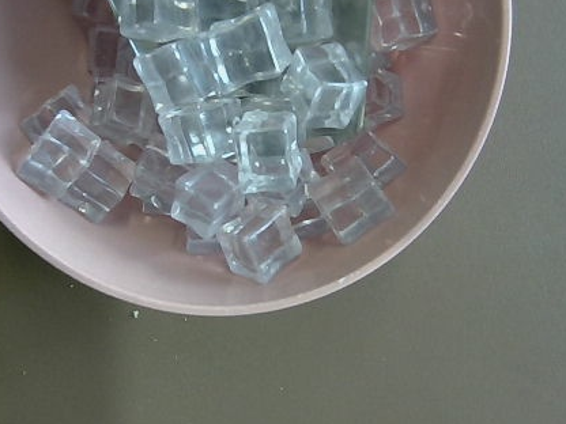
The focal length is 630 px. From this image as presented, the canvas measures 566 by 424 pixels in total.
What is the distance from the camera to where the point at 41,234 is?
0.717 ft

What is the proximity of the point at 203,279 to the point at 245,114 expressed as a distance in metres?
0.07

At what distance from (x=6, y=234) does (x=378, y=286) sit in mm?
191

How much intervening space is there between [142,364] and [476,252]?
182 mm

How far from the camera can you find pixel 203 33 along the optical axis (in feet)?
0.72

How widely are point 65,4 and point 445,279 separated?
0.23 metres

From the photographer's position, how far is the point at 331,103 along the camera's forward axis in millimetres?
225

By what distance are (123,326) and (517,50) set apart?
243 millimetres

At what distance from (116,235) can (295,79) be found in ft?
0.32

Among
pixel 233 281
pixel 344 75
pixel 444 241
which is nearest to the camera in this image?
pixel 344 75

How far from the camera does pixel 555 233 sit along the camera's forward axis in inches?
13.34

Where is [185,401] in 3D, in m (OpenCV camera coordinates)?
(-0.051, 0.099, 0.328)

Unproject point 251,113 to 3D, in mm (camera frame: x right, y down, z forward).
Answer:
(-12, -36, 228)

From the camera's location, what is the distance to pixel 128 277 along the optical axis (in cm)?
23.1

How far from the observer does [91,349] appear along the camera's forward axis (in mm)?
318

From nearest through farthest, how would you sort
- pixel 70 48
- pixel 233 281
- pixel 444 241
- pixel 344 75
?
pixel 344 75
pixel 233 281
pixel 70 48
pixel 444 241

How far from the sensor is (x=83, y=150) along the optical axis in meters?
0.24

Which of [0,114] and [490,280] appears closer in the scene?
[0,114]

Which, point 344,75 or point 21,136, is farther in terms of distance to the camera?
point 21,136

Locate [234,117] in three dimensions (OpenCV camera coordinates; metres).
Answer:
(-0.018, -0.034, 0.227)

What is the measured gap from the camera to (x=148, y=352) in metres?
0.32

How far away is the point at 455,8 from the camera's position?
0.814ft

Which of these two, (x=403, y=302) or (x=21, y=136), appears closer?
(x=21, y=136)
